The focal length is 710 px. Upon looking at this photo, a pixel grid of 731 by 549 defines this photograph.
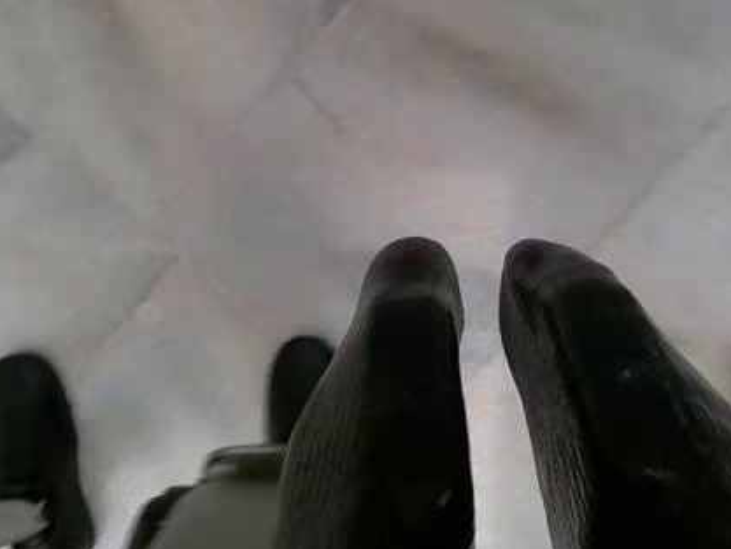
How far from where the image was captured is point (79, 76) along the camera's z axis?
67.3cm

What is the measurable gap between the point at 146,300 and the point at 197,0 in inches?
11.44

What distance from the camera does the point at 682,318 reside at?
2.170 ft

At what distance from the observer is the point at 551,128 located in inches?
25.75

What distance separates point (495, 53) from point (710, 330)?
0.34 m

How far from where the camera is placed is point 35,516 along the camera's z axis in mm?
609

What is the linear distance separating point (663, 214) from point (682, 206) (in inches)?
0.81

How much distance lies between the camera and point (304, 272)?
2.197 feet

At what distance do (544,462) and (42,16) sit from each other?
0.73 meters

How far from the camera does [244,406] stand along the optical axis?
676 millimetres

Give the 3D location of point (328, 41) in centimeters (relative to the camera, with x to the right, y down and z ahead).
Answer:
(-3.6, -22.4, 66.0)

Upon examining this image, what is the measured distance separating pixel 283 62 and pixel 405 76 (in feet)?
0.39

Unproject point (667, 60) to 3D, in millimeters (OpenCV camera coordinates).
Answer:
(291, -206, 648)

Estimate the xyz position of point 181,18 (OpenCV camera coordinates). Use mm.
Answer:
(-177, -246, 666)

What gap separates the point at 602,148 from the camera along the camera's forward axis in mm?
653

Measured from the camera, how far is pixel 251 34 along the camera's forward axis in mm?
664

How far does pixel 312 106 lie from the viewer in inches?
26.13
